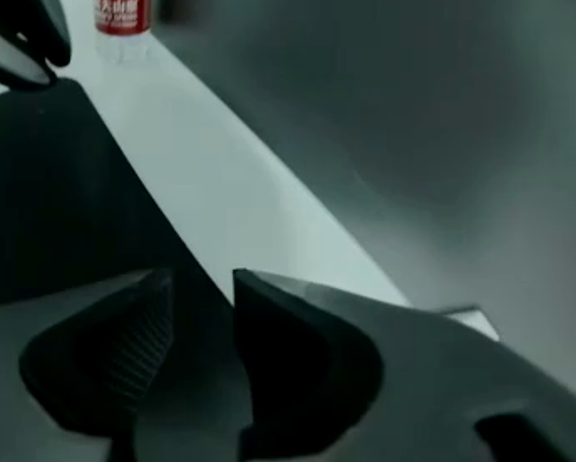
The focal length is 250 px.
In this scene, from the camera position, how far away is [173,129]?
0.190 meters

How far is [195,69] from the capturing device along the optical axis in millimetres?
221

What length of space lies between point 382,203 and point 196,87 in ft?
0.678

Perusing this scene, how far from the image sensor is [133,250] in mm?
143

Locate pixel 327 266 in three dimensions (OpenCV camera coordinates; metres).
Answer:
(0.029, 0.027, 0.202)

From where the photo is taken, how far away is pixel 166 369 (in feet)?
0.428

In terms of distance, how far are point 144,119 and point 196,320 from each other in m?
0.169

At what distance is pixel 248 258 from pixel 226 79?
0.529 feet

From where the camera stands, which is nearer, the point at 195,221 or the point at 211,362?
the point at 211,362

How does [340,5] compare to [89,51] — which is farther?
[89,51]

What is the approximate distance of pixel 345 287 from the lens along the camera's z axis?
0.202 metres

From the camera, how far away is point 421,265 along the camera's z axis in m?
0.183

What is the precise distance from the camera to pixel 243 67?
17.9 cm

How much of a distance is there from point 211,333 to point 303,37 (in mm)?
189

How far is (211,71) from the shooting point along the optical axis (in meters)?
0.205

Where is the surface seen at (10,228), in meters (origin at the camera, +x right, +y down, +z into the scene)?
(-0.171, 0.014, 0.103)

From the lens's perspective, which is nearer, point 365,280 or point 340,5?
point 340,5
